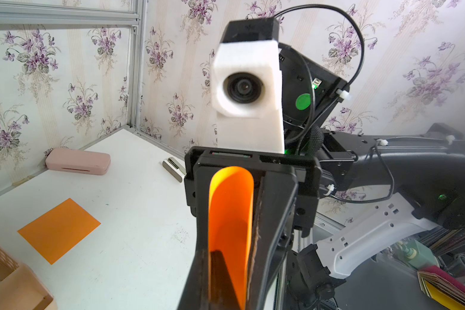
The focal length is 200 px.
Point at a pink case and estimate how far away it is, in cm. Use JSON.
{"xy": [77, 160], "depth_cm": 61.4}
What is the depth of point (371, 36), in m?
0.517
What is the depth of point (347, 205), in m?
0.715
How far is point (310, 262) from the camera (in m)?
0.460
